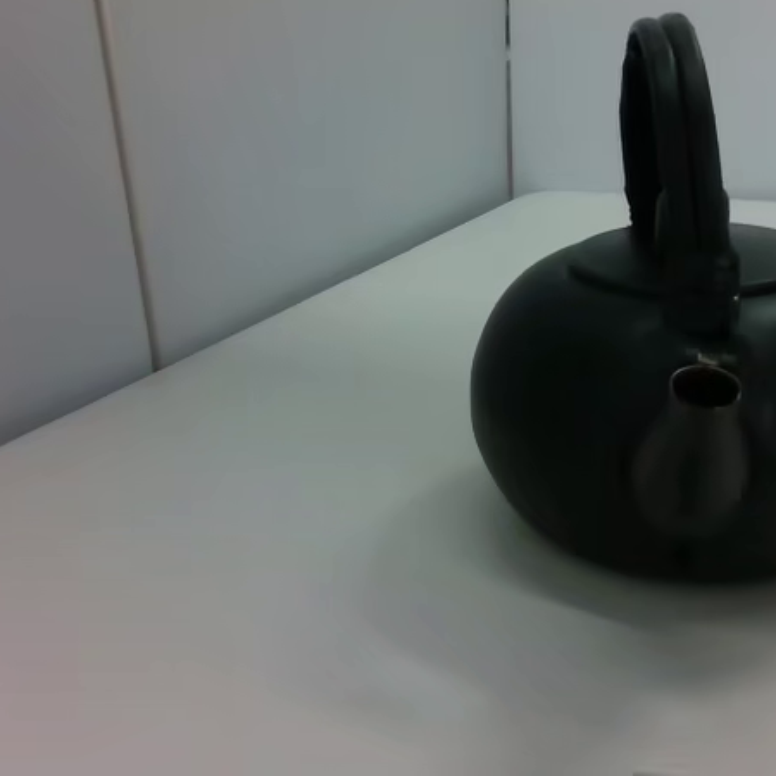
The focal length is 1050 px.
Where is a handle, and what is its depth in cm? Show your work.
Location: (671, 140)
Endpoints: (648, 17), (698, 334)
Size in pixels = √((698 - 648)² + (334 - 17)²) = 321 px
Actual size ≈ 8.8 cm
Distance = focal length · actual size / size in pixels = 1050 · 8.8 / 321 = 28.8 cm
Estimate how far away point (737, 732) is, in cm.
25.0
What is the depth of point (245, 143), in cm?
54.3
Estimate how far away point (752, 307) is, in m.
0.277
